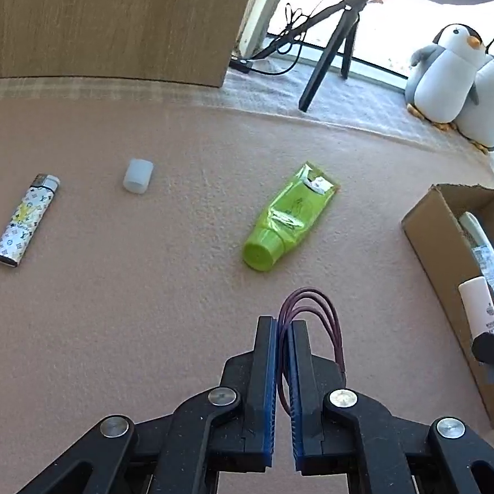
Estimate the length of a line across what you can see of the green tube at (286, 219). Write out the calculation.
Real span ≈ 4.0 cm
Edge pixels: (268, 204), (305, 234)
Span in pixels = √((305 − 268)² + (234 − 204)²) = 48 px
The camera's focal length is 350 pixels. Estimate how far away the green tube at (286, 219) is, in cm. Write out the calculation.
Distance from the camera = focal length × real span ÷ span in pixels = 350 × 4.0 ÷ 48 = 29.2 cm
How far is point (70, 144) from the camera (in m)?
0.27
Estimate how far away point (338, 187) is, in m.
0.37
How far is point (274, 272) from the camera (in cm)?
27.7
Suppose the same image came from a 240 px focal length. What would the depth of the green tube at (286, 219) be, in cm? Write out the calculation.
Distance from the camera = focal length × real span ÷ span in pixels = 240 × 4.0 ÷ 48 = 20.0 cm
